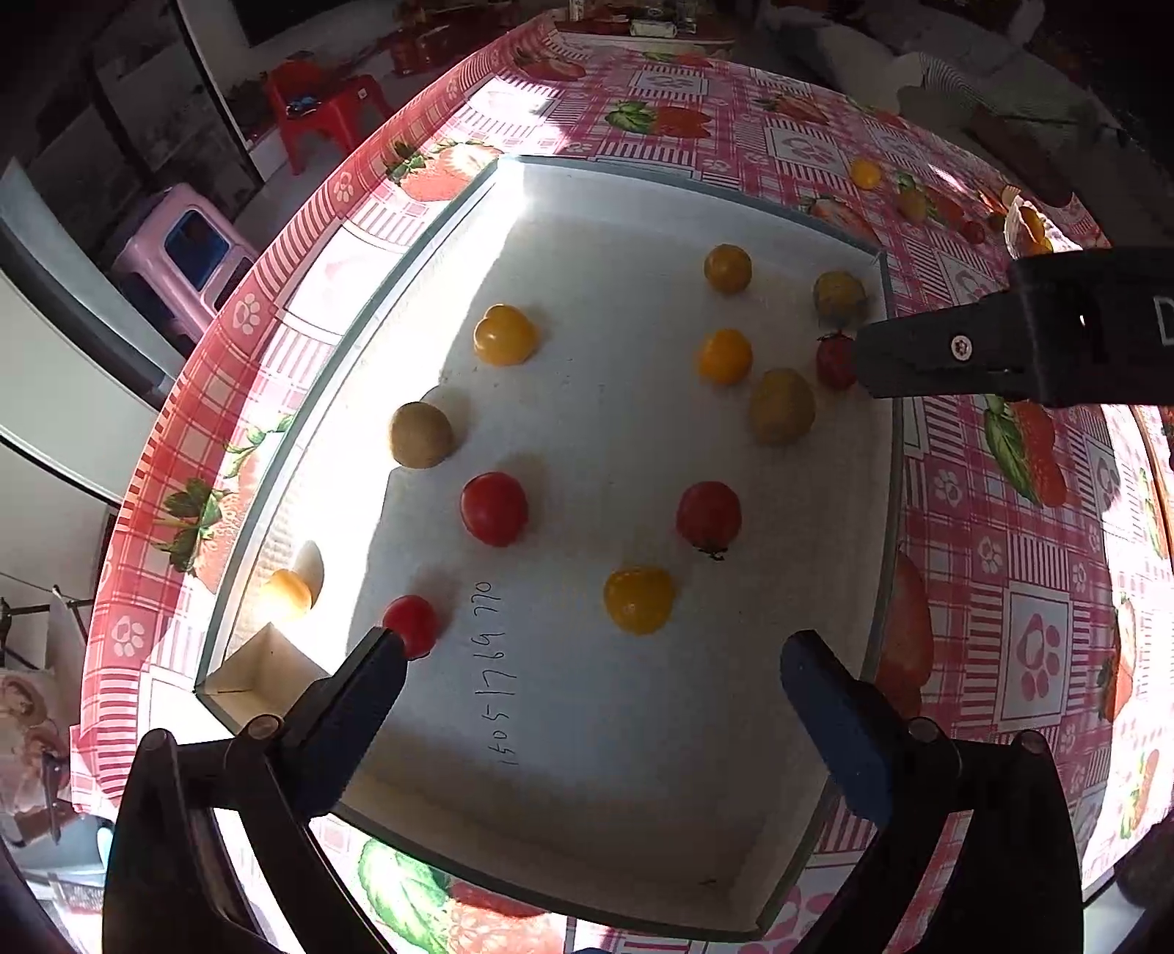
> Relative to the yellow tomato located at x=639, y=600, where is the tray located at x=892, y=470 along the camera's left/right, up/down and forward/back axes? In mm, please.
right: 88 millimetres, up: 41 millimetres, back: 5 millimetres
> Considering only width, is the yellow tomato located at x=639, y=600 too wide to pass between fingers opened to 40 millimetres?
nope
